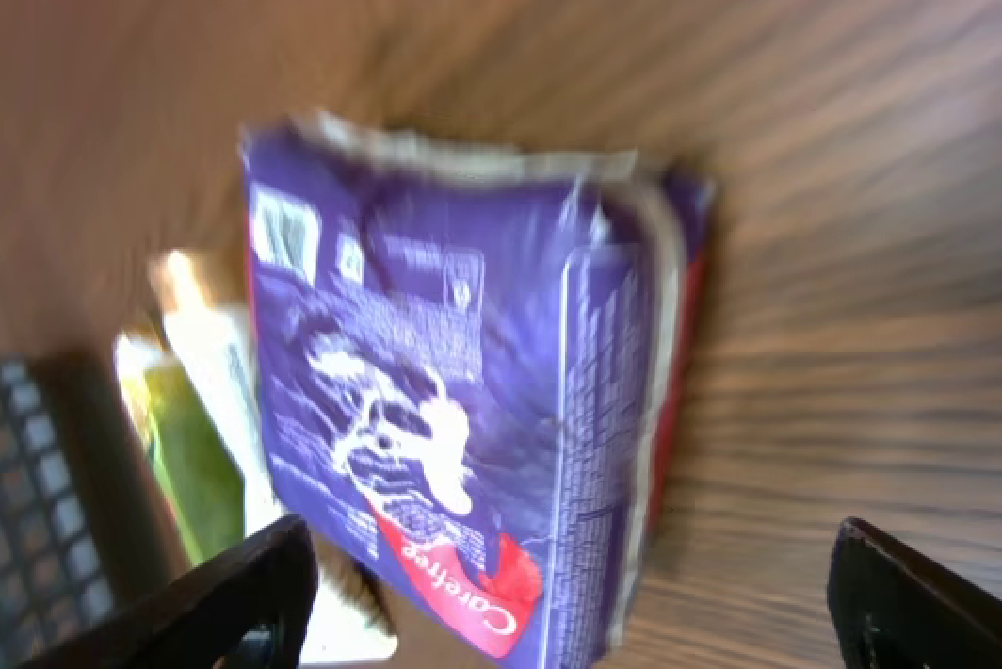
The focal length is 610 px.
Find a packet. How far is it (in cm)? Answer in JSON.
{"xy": [475, 272], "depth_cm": 12.4}
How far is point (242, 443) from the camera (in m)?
0.255
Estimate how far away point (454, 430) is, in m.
0.139
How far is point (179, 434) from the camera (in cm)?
29.5
